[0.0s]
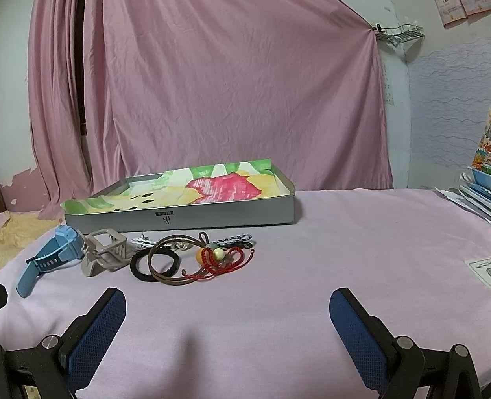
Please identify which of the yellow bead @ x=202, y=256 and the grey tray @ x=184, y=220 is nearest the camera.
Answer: The yellow bead.
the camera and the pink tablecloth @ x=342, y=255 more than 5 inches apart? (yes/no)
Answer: Yes.
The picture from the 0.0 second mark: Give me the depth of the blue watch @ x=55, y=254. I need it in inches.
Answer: ~8.2 inches.
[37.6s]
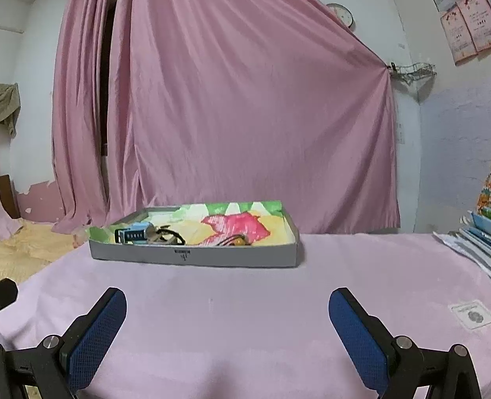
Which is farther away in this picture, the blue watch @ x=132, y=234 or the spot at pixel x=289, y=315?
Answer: The blue watch @ x=132, y=234.
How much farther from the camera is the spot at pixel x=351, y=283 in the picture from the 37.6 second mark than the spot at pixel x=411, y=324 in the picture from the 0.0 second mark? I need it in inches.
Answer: 6.1 inches.
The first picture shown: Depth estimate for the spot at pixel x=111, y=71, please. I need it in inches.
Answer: ~38.6 inches.
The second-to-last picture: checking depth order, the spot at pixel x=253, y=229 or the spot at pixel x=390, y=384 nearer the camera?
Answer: The spot at pixel x=390, y=384.
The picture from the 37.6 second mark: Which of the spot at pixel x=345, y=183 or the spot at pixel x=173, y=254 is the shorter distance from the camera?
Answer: The spot at pixel x=173, y=254.
